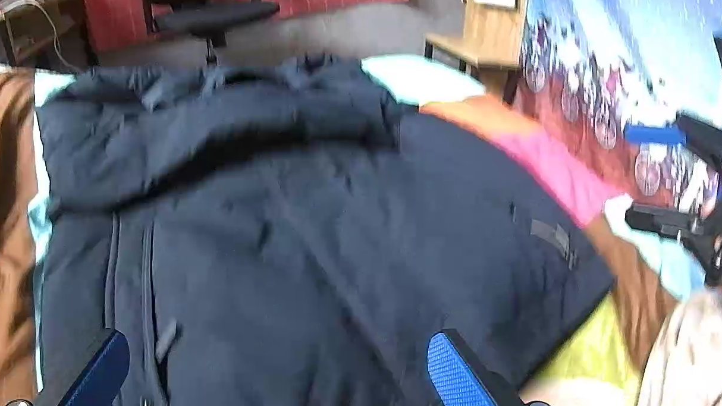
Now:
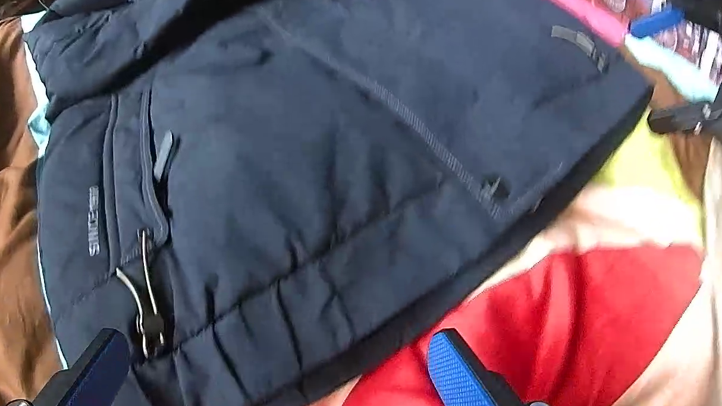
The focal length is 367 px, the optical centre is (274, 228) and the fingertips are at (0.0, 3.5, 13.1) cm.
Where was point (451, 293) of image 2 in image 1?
out of view
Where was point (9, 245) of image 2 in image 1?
[8, 358]
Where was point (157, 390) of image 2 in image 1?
out of view
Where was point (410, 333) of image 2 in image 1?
out of view
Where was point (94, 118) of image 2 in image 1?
[96, 243]
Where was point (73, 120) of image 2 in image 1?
[75, 240]
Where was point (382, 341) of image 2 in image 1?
out of view
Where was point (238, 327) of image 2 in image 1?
out of view
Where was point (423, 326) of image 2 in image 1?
out of view
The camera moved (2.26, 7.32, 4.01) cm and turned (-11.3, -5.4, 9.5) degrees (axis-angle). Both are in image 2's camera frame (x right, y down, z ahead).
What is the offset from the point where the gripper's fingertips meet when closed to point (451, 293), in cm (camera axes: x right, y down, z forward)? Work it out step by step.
Same point in image 1: out of view, so can't triangulate
Depth ≈ 13.9 cm
Right of the camera ≈ 7.4 cm
Down from the camera ≈ 2.7 cm
Offset = (right, down, depth) − fingertips = (7.4, 2.7, 13.9) − (0.0, 3.5, 13.1) = (7.4, -0.8, 0.8) cm
Between the fingers? no
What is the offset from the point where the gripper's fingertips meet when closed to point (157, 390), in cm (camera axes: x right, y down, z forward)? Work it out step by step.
Same point in image 1: out of view, so can't triangulate
Depth ≈ 13.6 cm
Right of the camera ≈ -4.8 cm
Down from the camera ≈ 6.7 cm
Offset = (right, down, depth) − fingertips = (-4.8, 6.7, 13.6) − (0.0, 3.5, 13.1) = (-4.8, 3.2, 0.5) cm
Between the fingers? no
